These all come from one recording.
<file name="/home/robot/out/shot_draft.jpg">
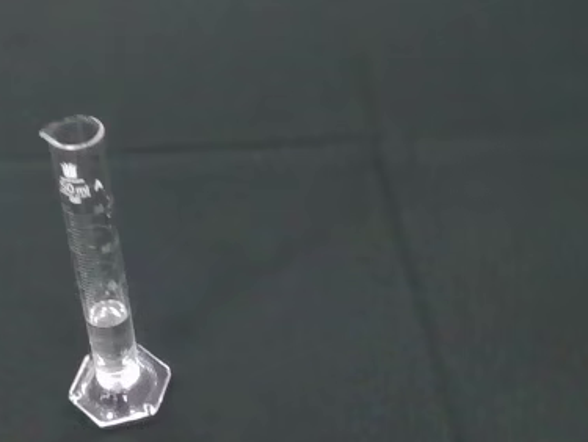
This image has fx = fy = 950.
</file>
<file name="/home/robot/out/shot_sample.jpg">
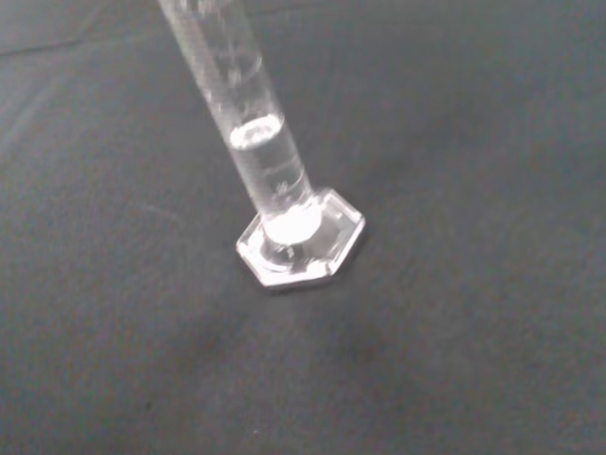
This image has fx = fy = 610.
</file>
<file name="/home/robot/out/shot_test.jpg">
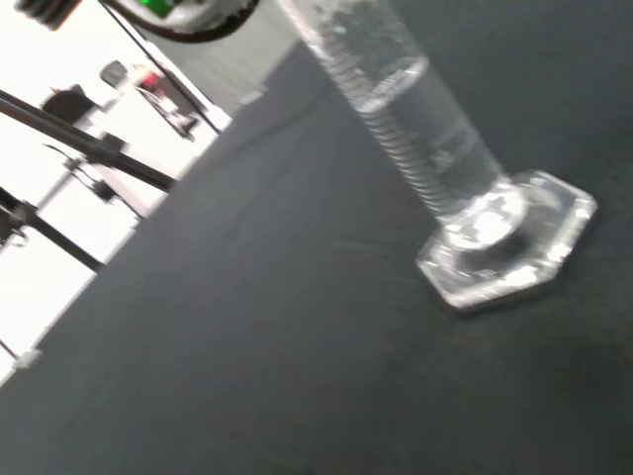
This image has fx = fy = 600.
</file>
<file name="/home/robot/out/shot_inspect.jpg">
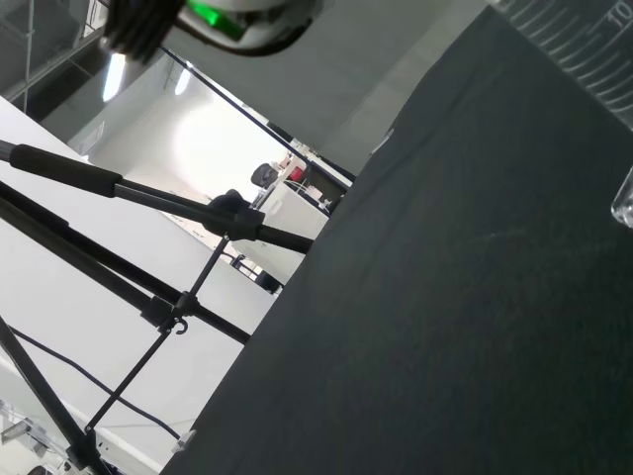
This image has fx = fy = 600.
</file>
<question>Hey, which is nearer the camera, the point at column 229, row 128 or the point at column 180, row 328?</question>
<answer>point at column 180, row 328</answer>
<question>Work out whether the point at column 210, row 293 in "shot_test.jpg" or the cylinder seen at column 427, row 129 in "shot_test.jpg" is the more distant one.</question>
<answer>point at column 210, row 293 in "shot_test.jpg"</answer>
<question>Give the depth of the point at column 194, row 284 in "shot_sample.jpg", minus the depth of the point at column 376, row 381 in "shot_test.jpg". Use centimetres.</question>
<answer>9.1</answer>
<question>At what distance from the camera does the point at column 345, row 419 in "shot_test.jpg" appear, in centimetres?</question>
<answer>20.2</answer>
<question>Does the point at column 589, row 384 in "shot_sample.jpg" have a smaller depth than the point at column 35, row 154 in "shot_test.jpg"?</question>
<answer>yes</answer>
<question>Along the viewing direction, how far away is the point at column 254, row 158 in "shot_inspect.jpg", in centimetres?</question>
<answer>709.6</answer>
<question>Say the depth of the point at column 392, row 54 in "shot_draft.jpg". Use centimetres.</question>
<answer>87.5</answer>
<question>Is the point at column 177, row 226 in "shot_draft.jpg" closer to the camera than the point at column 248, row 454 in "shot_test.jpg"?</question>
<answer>no</answer>
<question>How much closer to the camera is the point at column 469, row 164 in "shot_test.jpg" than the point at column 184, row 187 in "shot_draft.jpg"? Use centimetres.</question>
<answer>54.0</answer>
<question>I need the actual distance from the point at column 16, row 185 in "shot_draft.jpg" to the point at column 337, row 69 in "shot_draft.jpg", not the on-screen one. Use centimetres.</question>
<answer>30.3</answer>
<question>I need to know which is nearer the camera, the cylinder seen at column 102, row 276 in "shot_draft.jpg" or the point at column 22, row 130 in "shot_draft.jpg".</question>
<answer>cylinder seen at column 102, row 276 in "shot_draft.jpg"</answer>
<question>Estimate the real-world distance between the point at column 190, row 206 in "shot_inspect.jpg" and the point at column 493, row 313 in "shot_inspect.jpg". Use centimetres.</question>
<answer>56.9</answer>
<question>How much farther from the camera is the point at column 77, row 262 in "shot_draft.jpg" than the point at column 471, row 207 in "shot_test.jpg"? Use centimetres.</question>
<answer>30.6</answer>
